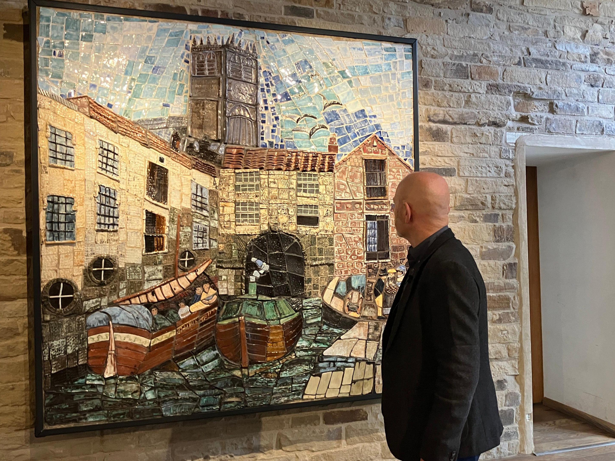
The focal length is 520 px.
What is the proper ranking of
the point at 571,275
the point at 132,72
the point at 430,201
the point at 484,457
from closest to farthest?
the point at 430,201
the point at 132,72
the point at 484,457
the point at 571,275

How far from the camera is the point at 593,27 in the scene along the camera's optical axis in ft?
11.0

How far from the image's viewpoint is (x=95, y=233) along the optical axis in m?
2.51

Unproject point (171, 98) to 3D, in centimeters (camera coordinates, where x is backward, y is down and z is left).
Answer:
(-262, -66, 67)

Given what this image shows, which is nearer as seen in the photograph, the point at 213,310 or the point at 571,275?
the point at 213,310

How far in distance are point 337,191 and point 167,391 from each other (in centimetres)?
133

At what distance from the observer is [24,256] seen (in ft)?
8.31

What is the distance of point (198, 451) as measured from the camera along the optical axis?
2.69m

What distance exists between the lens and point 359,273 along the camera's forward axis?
9.30 ft

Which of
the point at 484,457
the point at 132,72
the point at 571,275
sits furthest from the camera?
the point at 571,275

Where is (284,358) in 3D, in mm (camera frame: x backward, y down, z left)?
(-2722, 668, 117)

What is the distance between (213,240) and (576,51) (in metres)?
2.65

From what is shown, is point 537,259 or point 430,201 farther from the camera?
point 537,259

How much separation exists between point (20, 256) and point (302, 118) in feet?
5.01

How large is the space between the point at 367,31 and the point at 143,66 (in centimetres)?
126

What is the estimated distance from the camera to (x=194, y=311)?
8.60 feet

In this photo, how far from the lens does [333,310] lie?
279 centimetres

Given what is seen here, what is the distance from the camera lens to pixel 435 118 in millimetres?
3052

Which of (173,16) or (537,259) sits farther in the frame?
(537,259)

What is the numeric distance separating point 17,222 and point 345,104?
68.0 inches

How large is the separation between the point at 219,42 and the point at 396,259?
149 cm

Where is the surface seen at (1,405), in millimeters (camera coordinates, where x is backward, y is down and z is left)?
(-2508, 812, 1412)

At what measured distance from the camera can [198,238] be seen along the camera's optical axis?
2.65m
